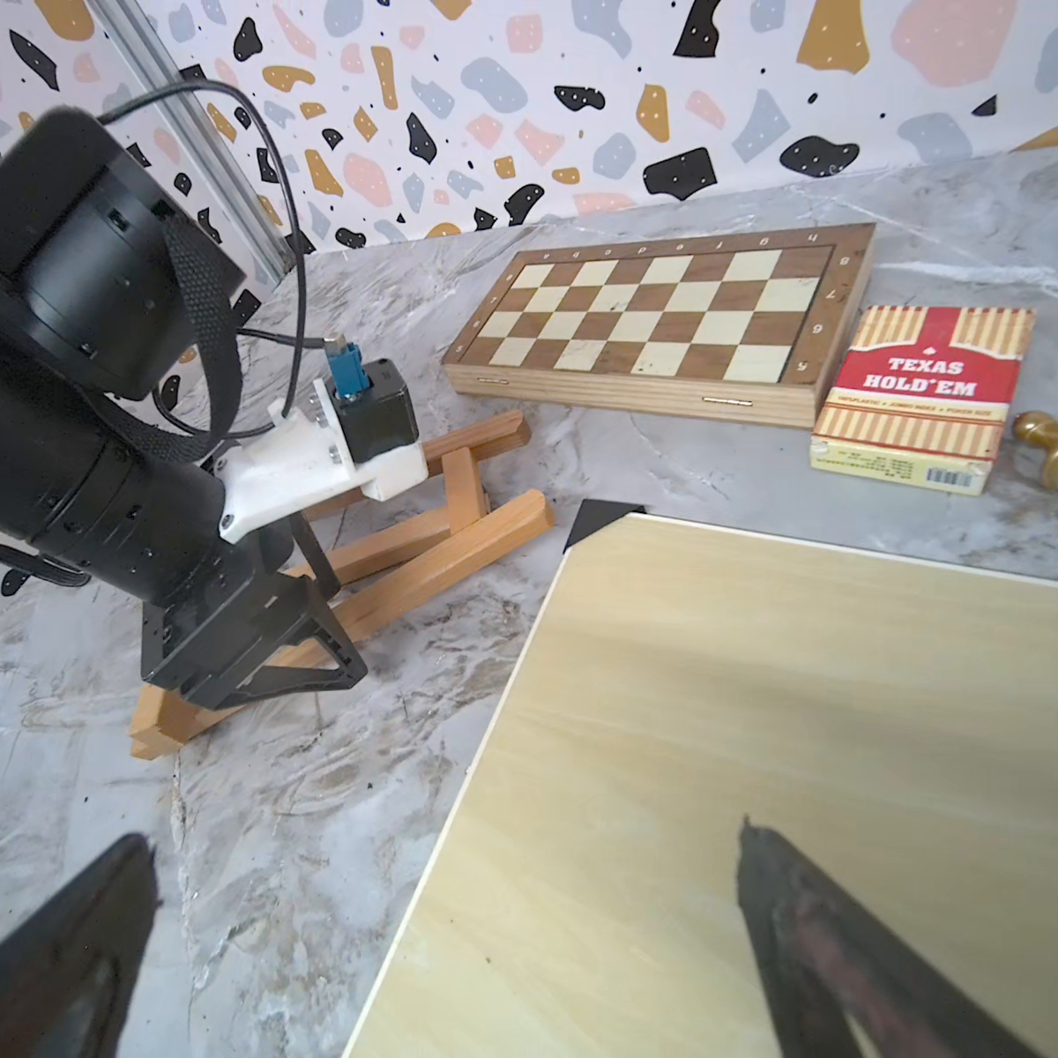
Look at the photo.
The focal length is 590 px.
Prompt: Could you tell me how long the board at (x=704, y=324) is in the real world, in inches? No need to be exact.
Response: 9 inches

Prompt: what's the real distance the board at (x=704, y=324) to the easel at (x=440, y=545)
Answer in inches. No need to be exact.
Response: 7 inches

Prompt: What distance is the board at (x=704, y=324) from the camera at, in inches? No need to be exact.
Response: 13 inches

